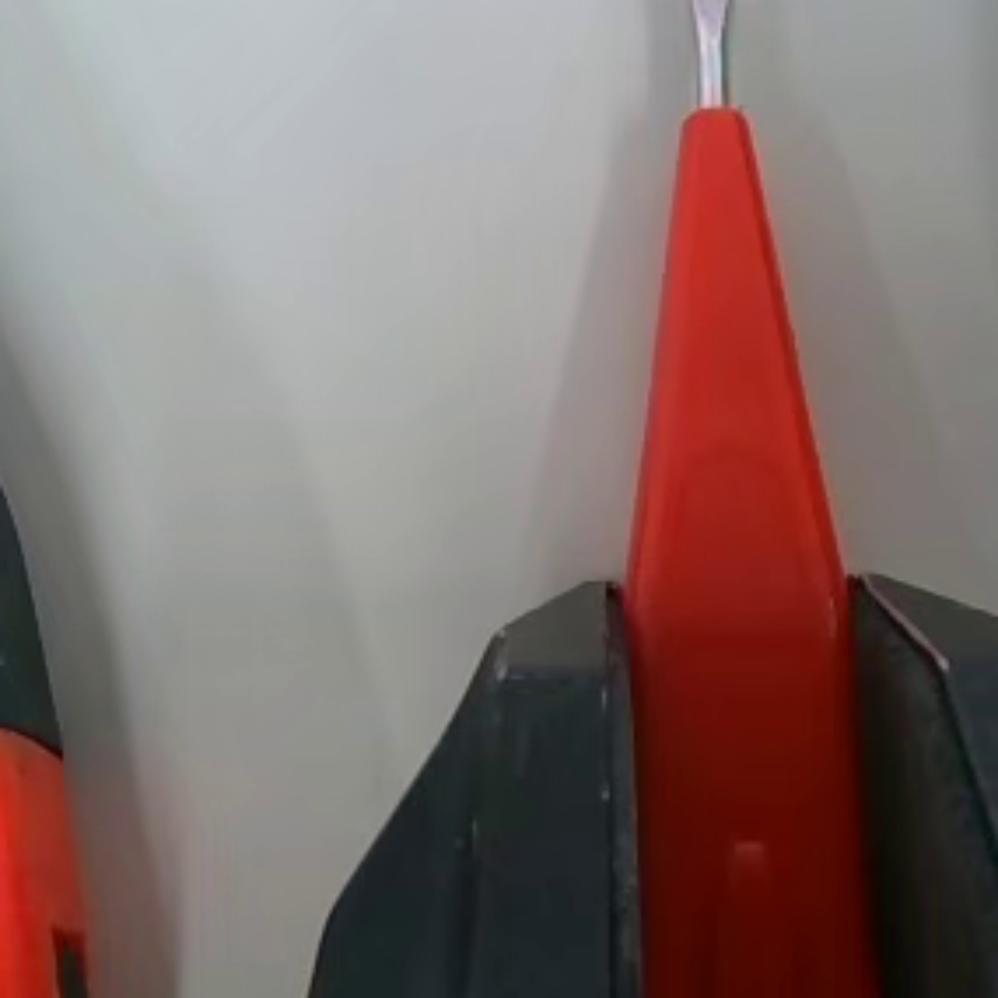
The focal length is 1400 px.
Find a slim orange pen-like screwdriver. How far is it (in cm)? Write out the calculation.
Pixel: (730, 418)
Edge pixels: (633, 656), (853, 651)
Span in the image = sqrt((853 - 633)**2 + (656 - 651)**2) = 220 px
Real span ~ 1.4 cm
Distance = focal length * real span / span in the image = 1400 * 1.4 / 220 = 8.9 cm
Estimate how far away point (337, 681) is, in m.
0.101
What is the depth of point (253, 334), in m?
0.107
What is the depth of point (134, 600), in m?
0.101
